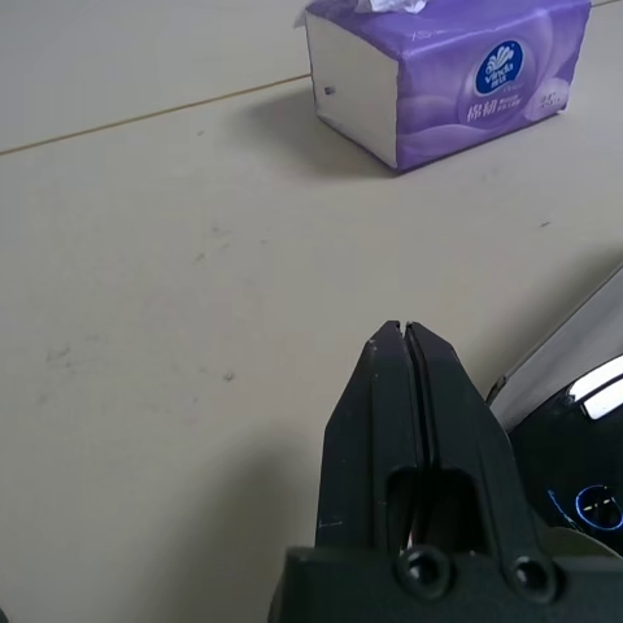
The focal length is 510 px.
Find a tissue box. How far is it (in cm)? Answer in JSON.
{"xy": [439, 81], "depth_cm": 23.8}
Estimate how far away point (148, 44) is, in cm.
42.8
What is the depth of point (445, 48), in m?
0.23
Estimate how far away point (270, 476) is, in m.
0.16
